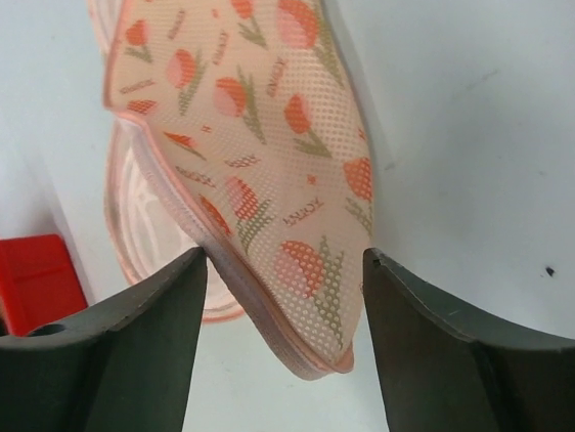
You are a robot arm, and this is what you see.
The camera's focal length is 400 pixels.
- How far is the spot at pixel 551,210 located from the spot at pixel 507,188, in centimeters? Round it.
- 2 cm
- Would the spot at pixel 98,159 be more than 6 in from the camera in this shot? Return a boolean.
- true
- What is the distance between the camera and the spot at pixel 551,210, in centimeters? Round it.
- 18 cm
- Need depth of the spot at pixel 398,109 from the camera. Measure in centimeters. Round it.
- 22 cm
